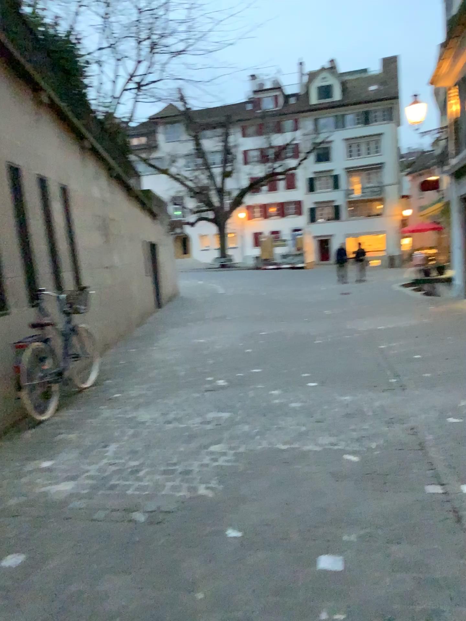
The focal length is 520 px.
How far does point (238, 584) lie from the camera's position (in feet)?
7.16

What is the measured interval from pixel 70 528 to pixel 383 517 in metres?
1.63

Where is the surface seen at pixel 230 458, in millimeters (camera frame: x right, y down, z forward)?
(-9, 1060, 3529)

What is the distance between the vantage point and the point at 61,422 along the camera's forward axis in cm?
444

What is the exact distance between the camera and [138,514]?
110 inches

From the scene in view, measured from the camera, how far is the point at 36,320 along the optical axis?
482cm

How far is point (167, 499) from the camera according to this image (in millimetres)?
2967

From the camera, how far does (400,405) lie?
455cm

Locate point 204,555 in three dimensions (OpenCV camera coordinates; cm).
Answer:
(-13, 117, 240)

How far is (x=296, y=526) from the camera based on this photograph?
2625 millimetres

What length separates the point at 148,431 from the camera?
162 inches

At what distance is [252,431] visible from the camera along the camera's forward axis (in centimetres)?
403

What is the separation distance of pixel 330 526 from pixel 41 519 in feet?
5.03

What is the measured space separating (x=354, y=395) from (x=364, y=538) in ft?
7.99

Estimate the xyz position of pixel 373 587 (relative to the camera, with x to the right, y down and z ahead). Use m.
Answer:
(0.59, 1.18, 2.14)

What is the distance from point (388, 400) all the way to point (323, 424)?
88 centimetres
